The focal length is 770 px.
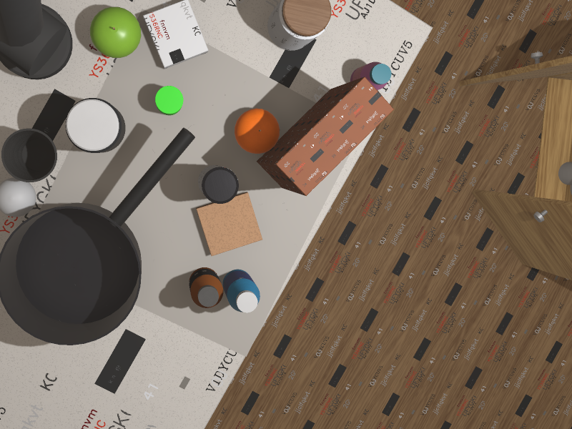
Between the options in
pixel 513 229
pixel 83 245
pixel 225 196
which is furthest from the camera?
pixel 513 229

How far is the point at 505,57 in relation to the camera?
2.235 m

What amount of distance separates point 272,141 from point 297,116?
0.272 feet

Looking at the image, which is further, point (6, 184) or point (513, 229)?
point (513, 229)

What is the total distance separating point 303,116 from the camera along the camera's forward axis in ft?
4.029

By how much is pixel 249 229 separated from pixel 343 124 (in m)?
0.276

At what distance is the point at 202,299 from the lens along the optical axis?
112.3 cm

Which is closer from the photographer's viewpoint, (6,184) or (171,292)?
(6,184)

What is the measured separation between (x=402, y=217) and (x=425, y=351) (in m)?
0.404

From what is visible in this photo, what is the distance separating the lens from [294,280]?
86.38 inches

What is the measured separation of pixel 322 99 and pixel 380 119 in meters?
0.204

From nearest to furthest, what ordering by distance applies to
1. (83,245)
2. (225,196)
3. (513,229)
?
1. (225,196)
2. (83,245)
3. (513,229)

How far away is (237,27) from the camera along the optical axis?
1.221m

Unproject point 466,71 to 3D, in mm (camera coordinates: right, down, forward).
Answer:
(518, -412, 2221)

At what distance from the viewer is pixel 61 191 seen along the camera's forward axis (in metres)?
1.200

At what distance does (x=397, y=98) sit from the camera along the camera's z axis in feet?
7.206

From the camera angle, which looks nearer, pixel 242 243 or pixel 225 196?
pixel 225 196

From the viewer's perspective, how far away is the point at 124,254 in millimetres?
1219

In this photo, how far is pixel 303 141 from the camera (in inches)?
40.51

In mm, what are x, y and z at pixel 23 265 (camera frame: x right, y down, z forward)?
(-406, 79, 1196)

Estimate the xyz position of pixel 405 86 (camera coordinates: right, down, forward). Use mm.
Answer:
(338, -364, 2197)

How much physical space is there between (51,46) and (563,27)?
5.510ft

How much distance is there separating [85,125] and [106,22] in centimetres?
16.7
